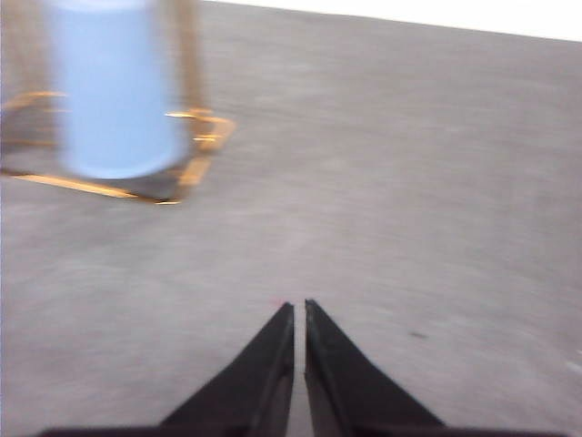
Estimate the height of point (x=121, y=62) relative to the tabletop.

11.6 centimeters

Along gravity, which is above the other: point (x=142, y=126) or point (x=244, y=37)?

point (x=142, y=126)

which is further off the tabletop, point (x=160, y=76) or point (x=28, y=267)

point (x=160, y=76)

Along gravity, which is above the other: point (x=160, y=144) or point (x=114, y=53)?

point (x=114, y=53)

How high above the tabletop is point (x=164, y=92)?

8.6 centimeters

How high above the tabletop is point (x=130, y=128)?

7.5 centimeters

